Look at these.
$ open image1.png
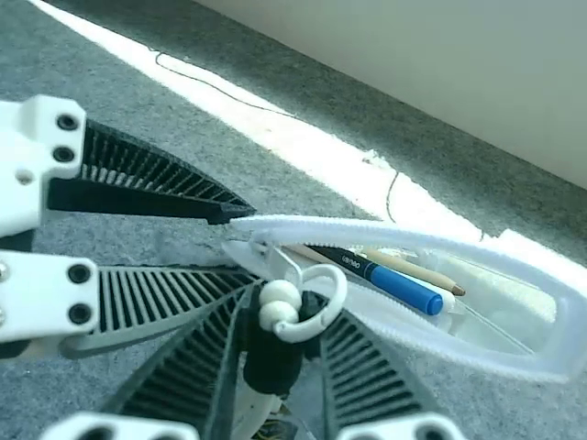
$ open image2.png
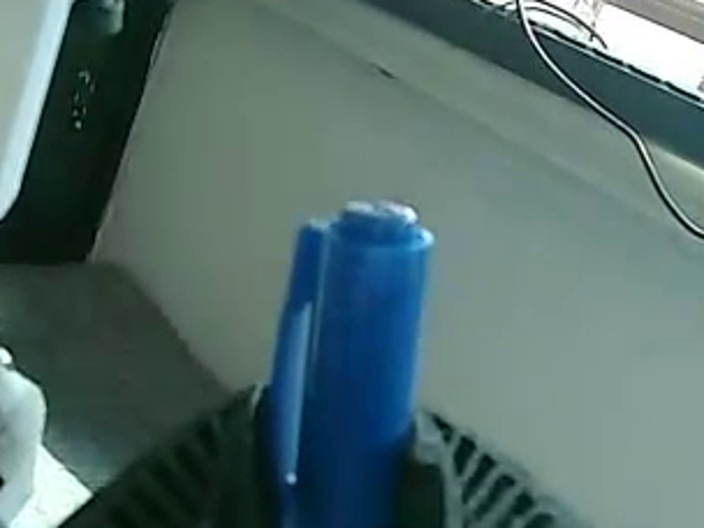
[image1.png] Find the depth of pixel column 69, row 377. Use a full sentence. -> Pixel column 69, row 377 sits 24.3 centimeters from the camera.
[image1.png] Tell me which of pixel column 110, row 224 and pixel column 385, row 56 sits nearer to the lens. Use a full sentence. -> Between pixel column 110, row 224 and pixel column 385, row 56, the one that comes first in depth is pixel column 110, row 224.
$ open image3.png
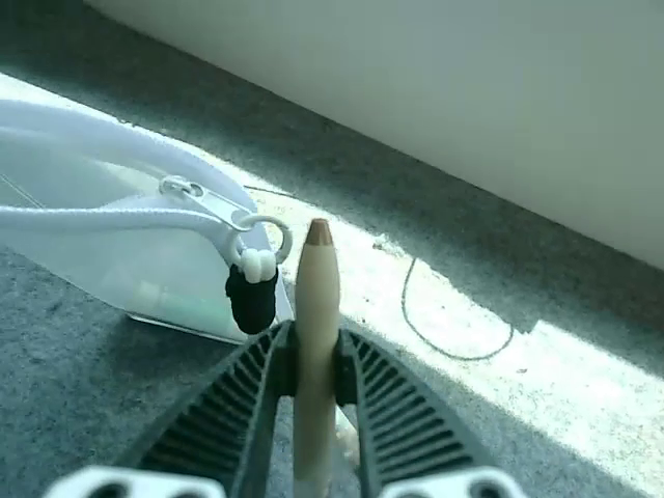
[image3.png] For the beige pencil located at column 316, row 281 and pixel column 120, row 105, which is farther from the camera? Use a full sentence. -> Looking at the beige pencil located at column 316, row 281 and pixel column 120, row 105, the one further back is pixel column 120, row 105.
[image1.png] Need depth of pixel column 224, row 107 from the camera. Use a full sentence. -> The distance from the camera to pixel column 224, row 107 is 43.7 centimeters.
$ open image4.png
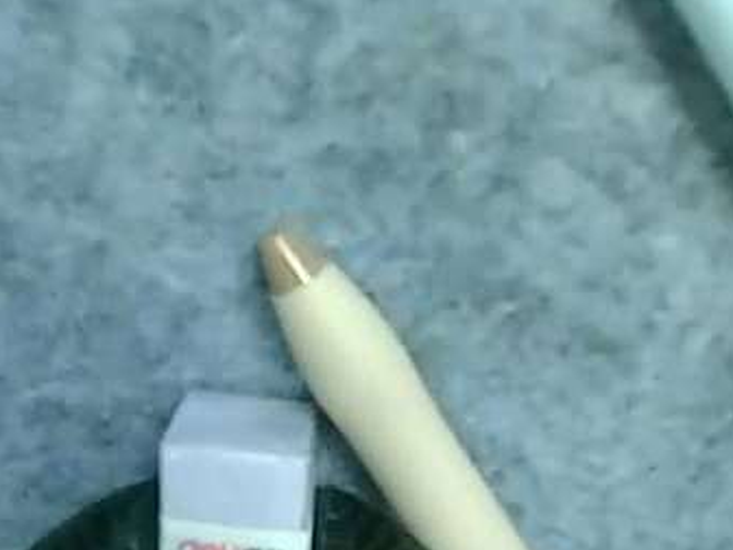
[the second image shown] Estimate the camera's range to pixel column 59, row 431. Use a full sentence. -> Pixel column 59, row 431 sits 58.0 centimeters from the camera.
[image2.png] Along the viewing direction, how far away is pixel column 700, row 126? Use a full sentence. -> In camera coordinates, pixel column 700, row 126 has a depth of 41.5 centimeters.
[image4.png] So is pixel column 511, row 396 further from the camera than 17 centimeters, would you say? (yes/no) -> no
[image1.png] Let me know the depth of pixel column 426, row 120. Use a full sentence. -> The distance from the camera to pixel column 426, row 120 comes out to 48.5 centimeters.
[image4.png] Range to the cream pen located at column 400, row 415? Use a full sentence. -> From where the picture was taken, the cream pen located at column 400, row 415 is about 10.5 centimeters away.
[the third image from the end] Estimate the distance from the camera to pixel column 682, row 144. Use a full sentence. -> The depth of pixel column 682, row 144 is 42.0 centimeters.
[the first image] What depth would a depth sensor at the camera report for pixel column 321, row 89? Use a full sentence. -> Pixel column 321, row 89 lies at roughly 49.1 centimeters from the camera.
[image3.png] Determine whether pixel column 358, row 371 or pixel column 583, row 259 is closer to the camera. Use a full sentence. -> Of pixel column 358, row 371 and pixel column 583, row 259, the lower depth value goes to pixel column 358, row 371.
